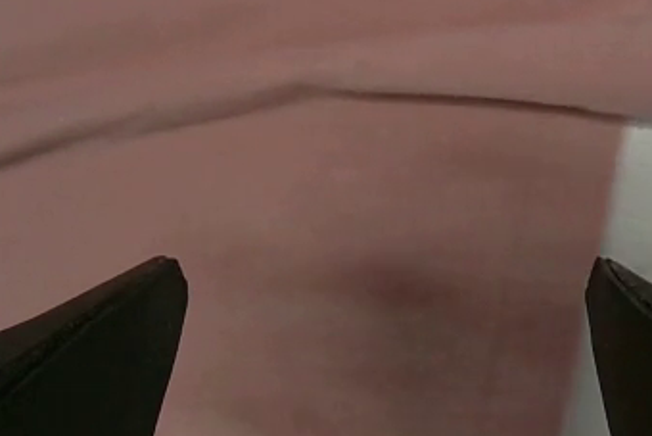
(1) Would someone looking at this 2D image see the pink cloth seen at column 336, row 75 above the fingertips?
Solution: Yes.
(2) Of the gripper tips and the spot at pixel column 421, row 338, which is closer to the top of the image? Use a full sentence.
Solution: The gripper tips are closer to the top edge than the spot at pixel column 421, row 338.
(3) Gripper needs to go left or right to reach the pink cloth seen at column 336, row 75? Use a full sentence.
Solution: Relative to the gripper, the pink cloth seen at column 336, row 75 is on the left.
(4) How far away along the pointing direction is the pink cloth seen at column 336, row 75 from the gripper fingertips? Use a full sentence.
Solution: Ignoring sideways offset, the pink cloth seen at column 336, row 75 is ahead of the fingertips along the tool axis by 3.7 inches.
